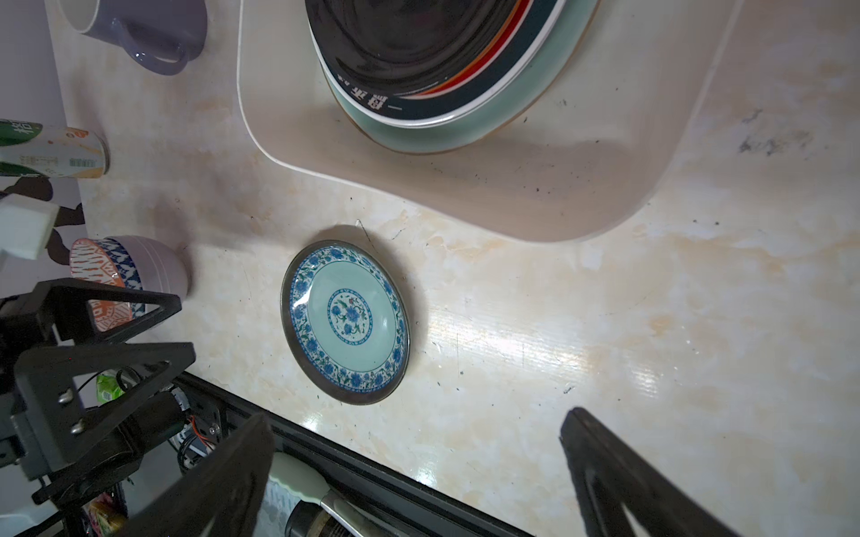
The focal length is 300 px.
- Want the plastic bin seen at (560, 176) closer to the image centre? Push it from which side, left or right?
- Right
- In a left-to-right scan of the image, is the plastic bin seen at (560, 176) met after or before the midpoint?
- After
